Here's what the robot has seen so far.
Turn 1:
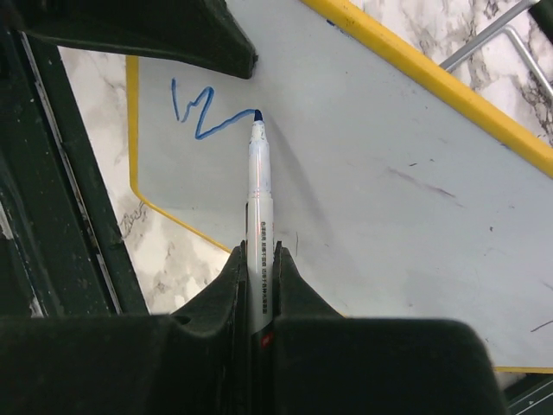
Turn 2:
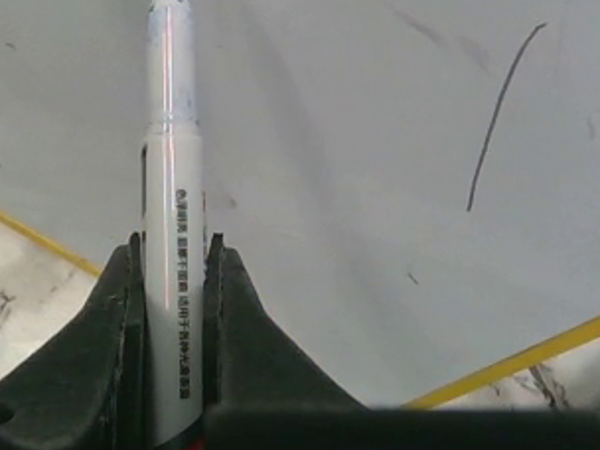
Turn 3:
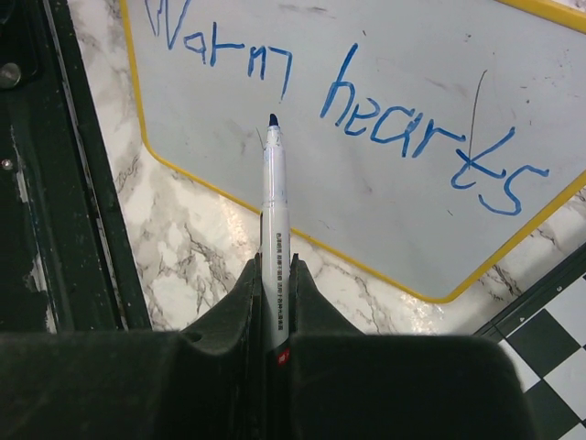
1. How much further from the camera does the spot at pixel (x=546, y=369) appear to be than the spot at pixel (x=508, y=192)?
Approximately 0.051 meters.
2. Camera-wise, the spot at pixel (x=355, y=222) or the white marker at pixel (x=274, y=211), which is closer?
That's the white marker at pixel (x=274, y=211).
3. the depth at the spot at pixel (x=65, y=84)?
The depth is 0.394 meters.
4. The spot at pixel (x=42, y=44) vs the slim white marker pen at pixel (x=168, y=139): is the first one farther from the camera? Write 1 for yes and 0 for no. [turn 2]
1
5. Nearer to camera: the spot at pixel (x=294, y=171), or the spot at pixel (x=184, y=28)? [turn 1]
The closer one is the spot at pixel (x=184, y=28).
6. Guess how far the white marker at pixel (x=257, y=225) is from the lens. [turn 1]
0.116 meters or so.
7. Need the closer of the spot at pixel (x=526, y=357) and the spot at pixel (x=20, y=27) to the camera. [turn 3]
the spot at pixel (x=526, y=357)
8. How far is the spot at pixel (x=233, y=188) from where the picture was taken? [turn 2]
0.218 meters, roughly.
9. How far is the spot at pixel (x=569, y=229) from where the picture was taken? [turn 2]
Roughly 0.191 meters from the viewpoint.
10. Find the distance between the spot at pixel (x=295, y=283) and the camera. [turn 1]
0.098 meters from the camera.
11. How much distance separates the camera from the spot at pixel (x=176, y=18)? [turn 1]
The depth is 0.109 meters.
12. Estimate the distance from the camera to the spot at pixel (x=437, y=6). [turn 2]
About 0.156 meters.
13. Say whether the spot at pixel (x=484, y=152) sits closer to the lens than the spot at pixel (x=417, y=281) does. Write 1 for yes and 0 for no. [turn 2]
1
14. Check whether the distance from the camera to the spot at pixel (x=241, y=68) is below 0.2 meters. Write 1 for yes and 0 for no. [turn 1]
1
